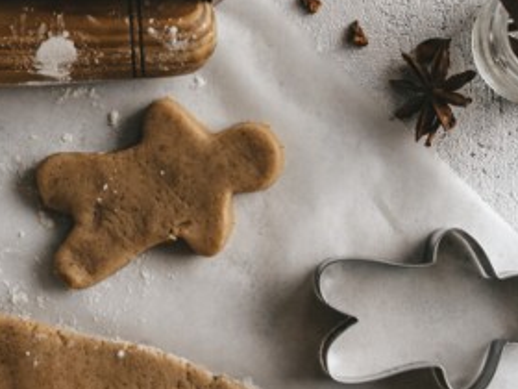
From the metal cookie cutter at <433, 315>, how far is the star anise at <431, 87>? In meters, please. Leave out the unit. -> 0.075
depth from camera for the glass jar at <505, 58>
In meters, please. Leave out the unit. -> 0.581
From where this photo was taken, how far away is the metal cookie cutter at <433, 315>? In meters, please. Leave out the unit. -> 0.596
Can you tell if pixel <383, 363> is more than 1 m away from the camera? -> No.
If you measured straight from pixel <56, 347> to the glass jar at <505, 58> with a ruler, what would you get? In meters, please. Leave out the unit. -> 0.174
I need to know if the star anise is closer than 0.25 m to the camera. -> No.
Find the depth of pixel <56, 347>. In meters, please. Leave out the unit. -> 0.591
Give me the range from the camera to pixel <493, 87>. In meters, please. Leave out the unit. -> 0.595
